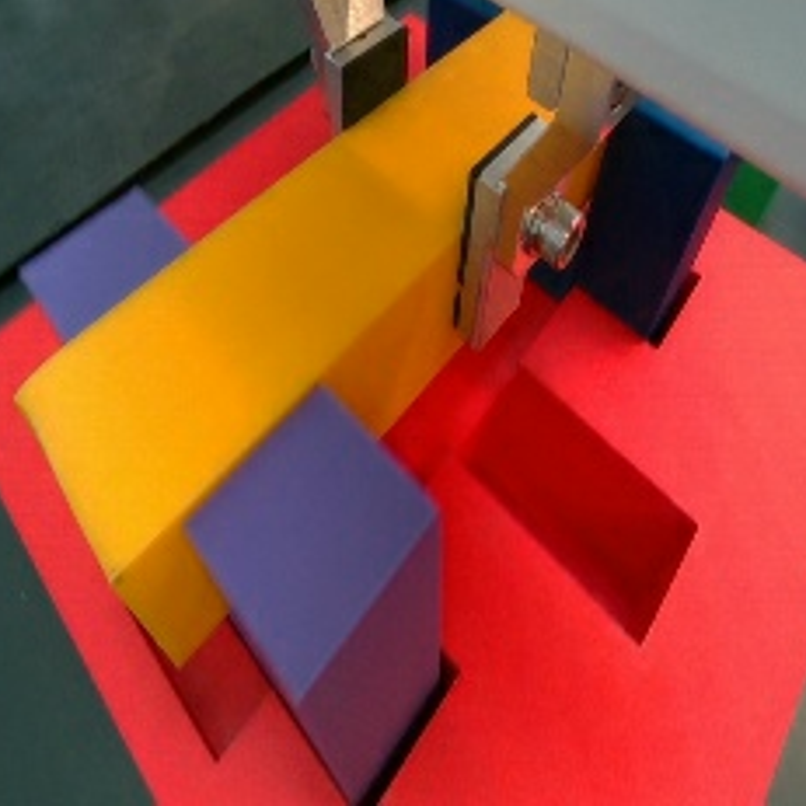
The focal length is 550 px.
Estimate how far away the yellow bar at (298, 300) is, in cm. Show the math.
Physical size ≈ 14.1 cm
Endpoints: (90, 539), (528, 37)
Size in pixels = √((528 - 90)² + (539 - 37)²) = 666 px
Distance from the camera = focal length × physical size / size in pixels = 550 × 14.1 / 666 = 11.6 cm
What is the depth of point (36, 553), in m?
0.148
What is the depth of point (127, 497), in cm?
8.7
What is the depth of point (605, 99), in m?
0.090
